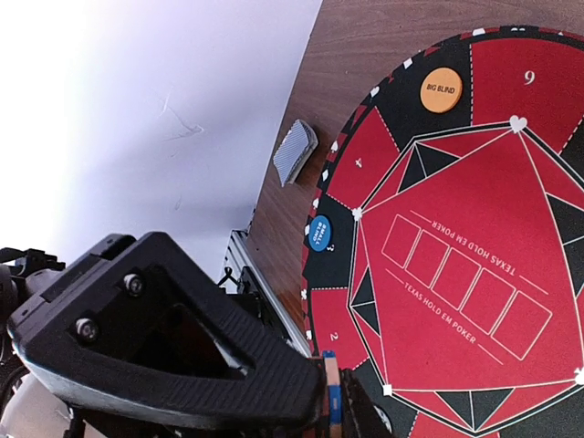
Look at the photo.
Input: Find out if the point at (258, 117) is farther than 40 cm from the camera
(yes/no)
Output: Yes.
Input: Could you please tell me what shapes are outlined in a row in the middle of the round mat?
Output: Five rectangles are outlined in white in a row there.
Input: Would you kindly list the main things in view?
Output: Poker mat, orange disc, blue disc, card deck, black gripper, wooden surface, white surface
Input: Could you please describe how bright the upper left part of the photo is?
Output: It is very bright, with the white surface there looking washed out in places.
